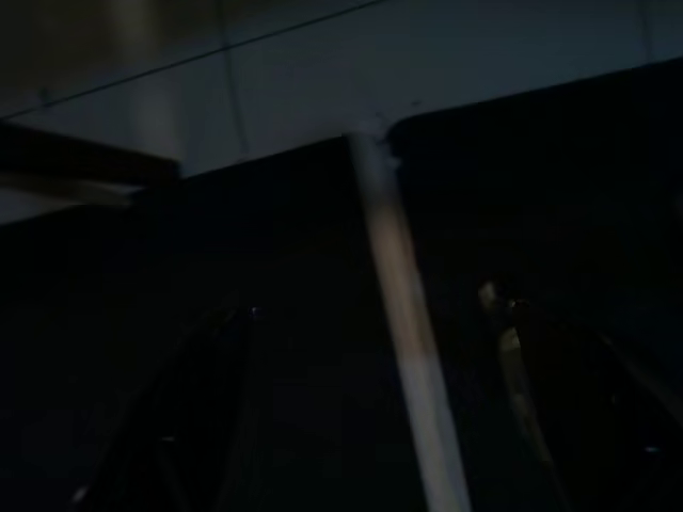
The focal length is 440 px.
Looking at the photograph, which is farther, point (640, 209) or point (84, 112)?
point (84, 112)

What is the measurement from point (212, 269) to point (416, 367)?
1.214ft

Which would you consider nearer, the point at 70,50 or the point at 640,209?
the point at 640,209

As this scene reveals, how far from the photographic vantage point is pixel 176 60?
2.396 ft

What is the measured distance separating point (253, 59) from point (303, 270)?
0.352m

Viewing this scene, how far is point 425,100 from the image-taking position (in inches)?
24.88

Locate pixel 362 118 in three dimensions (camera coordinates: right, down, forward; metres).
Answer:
(0.024, -0.204, 0.655)

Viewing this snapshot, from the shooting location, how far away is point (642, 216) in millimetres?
578

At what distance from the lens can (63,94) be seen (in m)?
0.789

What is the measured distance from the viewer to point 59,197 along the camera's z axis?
25.62 inches

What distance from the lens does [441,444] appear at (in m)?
0.674

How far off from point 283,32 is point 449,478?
760 millimetres

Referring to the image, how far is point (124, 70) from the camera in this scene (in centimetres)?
75.6

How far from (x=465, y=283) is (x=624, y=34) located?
39.4 centimetres

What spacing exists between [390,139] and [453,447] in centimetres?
48.6

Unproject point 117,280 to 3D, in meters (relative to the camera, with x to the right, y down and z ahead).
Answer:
(-0.410, 0.049, 0.767)

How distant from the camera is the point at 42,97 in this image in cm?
80.0

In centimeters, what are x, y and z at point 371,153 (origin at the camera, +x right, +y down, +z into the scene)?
(3.8, -15.1, 65.4)

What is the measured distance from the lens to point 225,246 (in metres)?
0.716

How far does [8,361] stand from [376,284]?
29.66 inches
